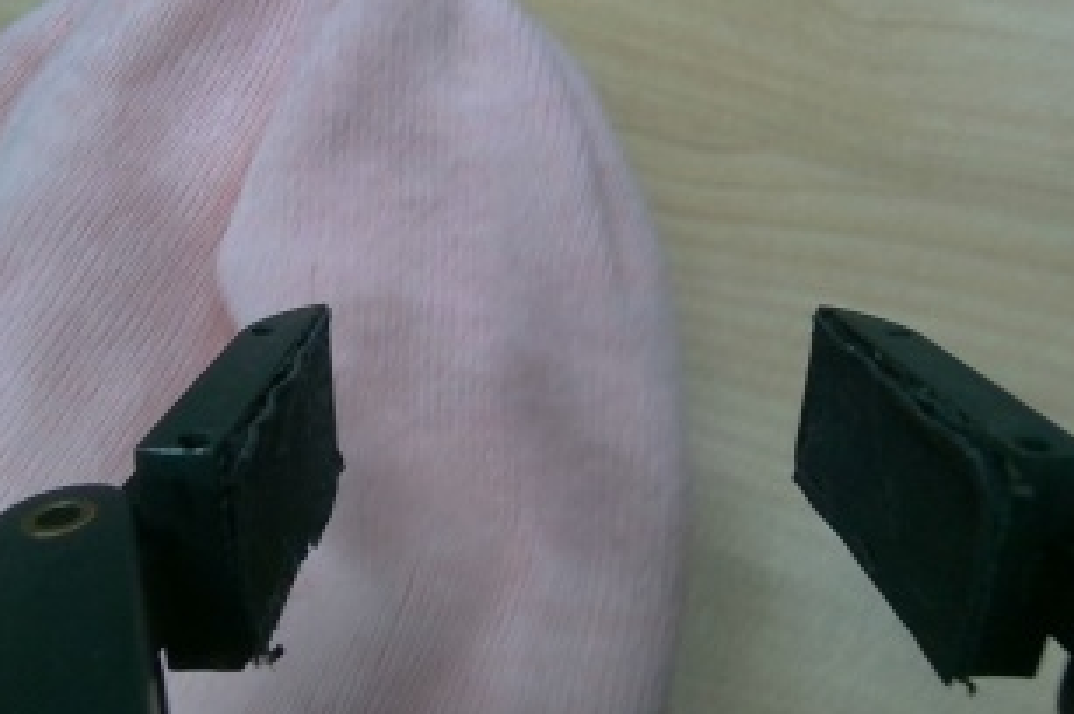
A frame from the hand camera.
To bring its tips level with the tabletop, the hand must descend 1.4 in.
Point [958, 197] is 0.0 in above the tabletop.
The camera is 5.5 in above the tabletop.
